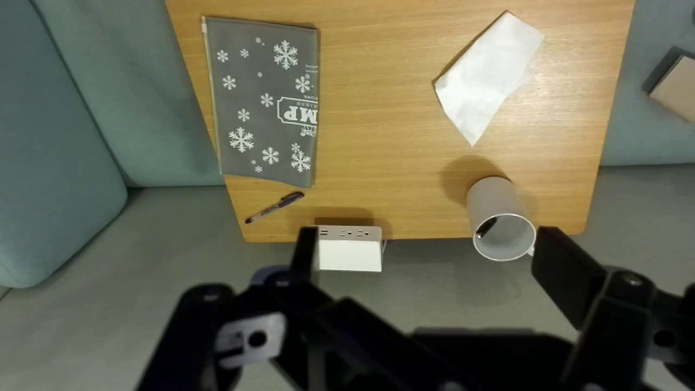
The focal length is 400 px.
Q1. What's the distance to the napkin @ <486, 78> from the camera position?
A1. 0.599 meters

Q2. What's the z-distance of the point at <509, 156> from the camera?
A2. 0.665 meters

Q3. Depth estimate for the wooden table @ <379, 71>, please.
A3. 0.609 meters

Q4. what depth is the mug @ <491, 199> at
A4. 0.627 meters

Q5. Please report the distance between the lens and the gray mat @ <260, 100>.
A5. 0.636 meters

